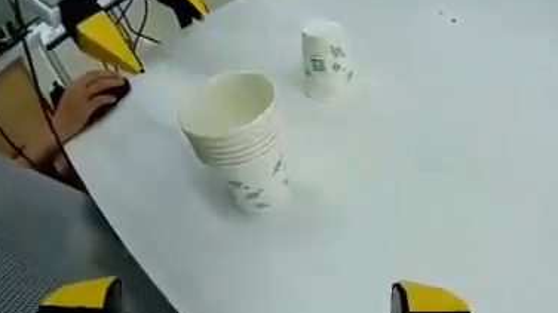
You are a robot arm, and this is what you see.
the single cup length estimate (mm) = 98
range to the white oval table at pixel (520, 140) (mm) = 252
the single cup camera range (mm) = 337
